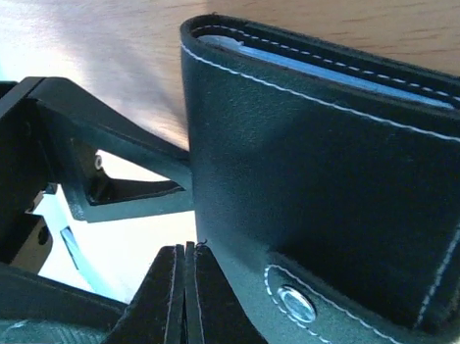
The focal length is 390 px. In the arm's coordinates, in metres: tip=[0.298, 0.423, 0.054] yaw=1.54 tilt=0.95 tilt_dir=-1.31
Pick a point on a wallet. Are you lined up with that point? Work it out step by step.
Wallet: pixel (345, 184)
Where the gripper would land if lowered vertically: (185, 265)
Offset right in the image ≈ 0.020 m
Offset up in the image ≈ 0.034 m
Image right, in the arm's axes = (cos(yaw), sin(yaw)) = (cos(1.54), sin(1.54)) = (0.031, 1.000)
Image up, in the arm's axes = (-sin(yaw), cos(yaw)) = (-1.000, 0.031)
Move = offset right · image right + offset up · image up = 0.020 · (0.031, 1.000) + 0.034 · (-1.000, 0.031) = (-0.033, 0.021) m
Target = tip + move = (0.298, 0.423) + (-0.033, 0.021) = (0.265, 0.444) m
Distance to move = √((-0.033)² + 0.021²) = 0.039 m
Lined up (within 0.02 m)? 0.039 ≥ 0.02, so no
